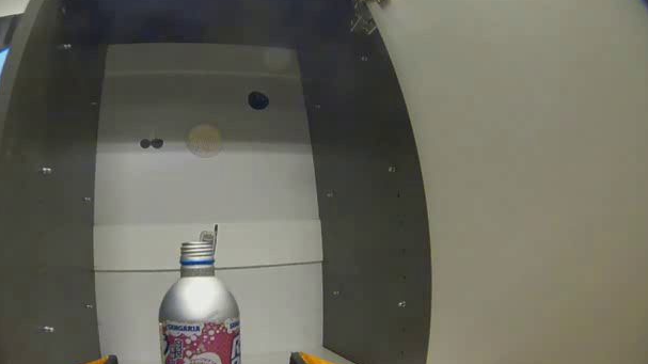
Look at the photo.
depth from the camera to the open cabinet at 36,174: 8.2 in
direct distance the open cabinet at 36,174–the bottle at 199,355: 8.5 in
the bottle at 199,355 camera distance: 7.6 in
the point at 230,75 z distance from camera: 21.1 in
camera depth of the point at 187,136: 19.1 in
